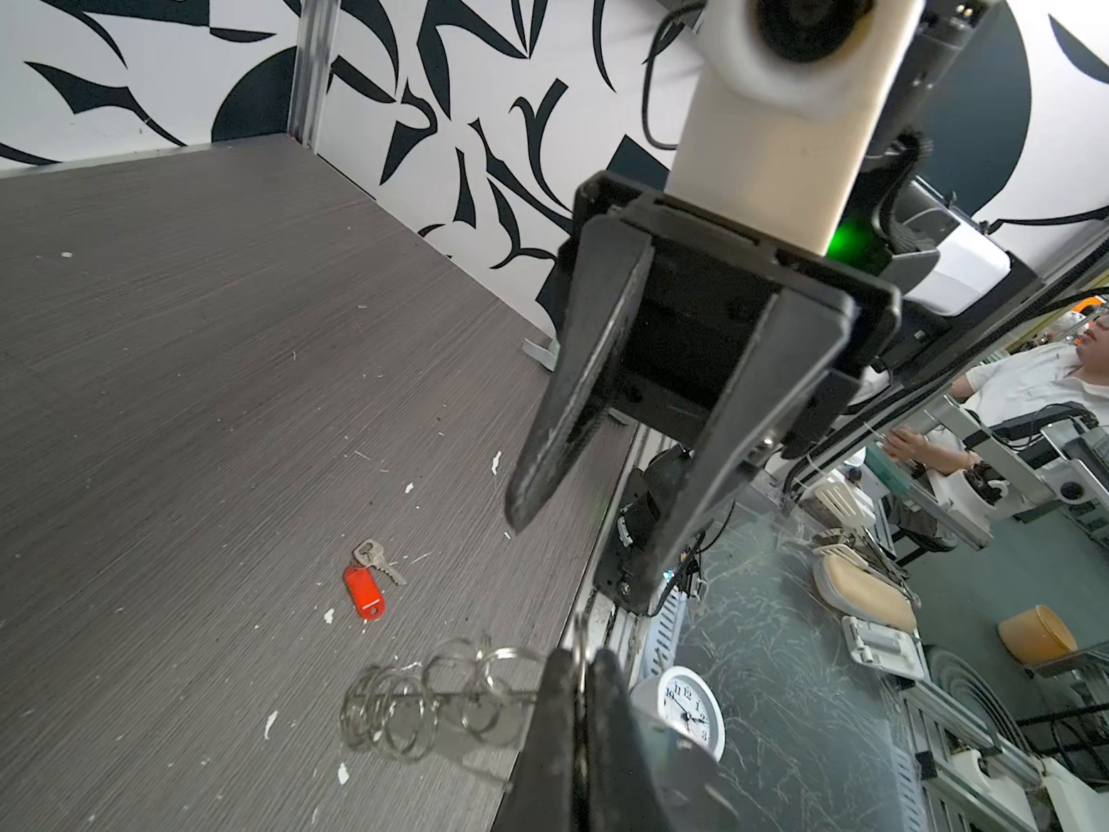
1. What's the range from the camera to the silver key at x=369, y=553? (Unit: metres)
It's 0.436 m away.
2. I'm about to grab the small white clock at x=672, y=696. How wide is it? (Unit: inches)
Probably around 2.1 in.
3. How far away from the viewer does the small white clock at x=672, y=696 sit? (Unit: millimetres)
Depth: 454 mm.
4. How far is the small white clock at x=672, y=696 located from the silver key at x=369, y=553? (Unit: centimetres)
I'd say 31.1 cm.
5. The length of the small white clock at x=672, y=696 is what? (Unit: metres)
I'd put the small white clock at x=672, y=696 at 0.087 m.
